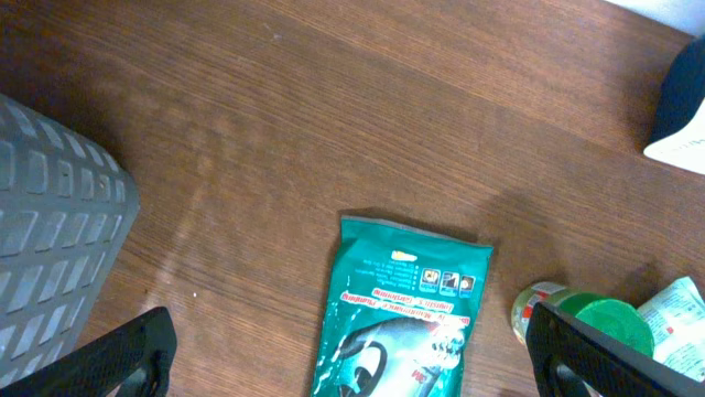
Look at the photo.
Question: Measured horizontally, which is nearer the right border of the photo: the white packet @ (674, 310) or the green packet @ (410, 274)?
Answer: the white packet

Question: From the camera's view, would pushing the green packet @ (410, 274) on its right side make it slide toward the white packet @ (674, 310)?
Answer: no

Question: Suppose you stand behind the camera facing the same way. Which shoulder, left or right, is the green-lidded jar @ (603, 312) farther from?
Answer: left

